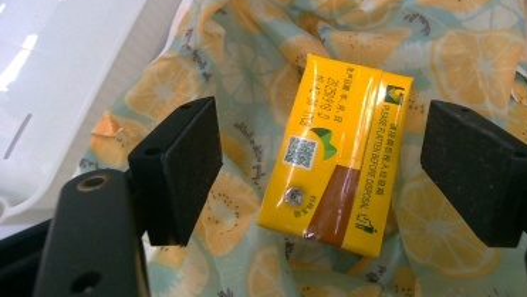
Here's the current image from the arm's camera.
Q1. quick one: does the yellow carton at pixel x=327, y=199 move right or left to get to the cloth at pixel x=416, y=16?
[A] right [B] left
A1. A

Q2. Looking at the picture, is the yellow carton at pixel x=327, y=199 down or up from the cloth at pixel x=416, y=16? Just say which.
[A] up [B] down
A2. B

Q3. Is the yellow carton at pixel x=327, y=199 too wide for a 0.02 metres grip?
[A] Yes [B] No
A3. A

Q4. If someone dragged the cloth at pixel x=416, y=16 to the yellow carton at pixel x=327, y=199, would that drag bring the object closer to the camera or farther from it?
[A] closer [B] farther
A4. A

